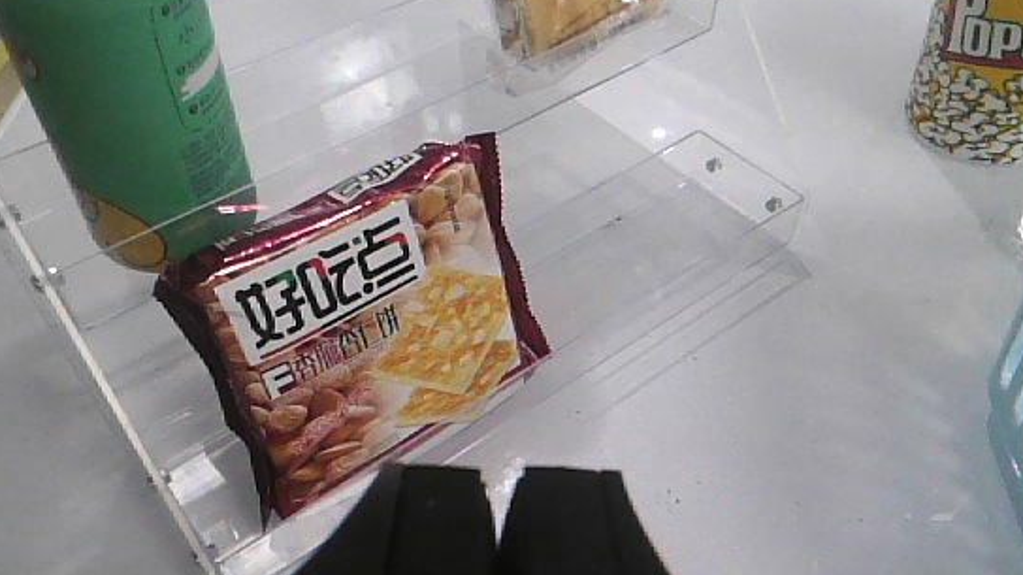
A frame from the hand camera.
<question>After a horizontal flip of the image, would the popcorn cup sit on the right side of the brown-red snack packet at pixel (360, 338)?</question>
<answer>no</answer>
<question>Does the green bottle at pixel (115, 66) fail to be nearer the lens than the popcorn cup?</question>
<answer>no</answer>
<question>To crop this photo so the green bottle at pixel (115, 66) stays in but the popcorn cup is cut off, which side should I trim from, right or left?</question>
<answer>right</answer>
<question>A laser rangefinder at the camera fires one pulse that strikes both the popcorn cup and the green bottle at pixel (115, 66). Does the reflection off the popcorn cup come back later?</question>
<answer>yes</answer>
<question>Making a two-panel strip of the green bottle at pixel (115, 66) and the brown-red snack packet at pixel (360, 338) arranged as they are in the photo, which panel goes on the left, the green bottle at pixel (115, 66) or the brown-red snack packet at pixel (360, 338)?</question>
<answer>the green bottle</answer>
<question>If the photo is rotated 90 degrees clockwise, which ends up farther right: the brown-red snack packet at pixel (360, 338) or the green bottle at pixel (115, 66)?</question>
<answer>the green bottle</answer>
